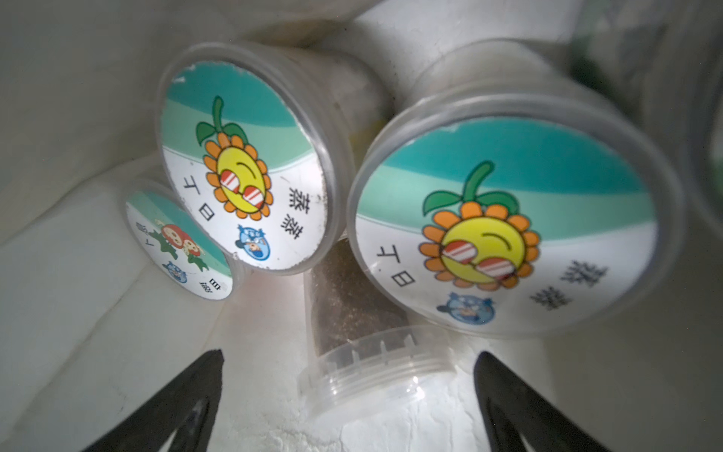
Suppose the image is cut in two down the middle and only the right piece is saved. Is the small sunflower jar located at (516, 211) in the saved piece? yes
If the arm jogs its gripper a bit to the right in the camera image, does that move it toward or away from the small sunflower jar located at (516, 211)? toward
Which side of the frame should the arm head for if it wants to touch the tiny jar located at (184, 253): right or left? left
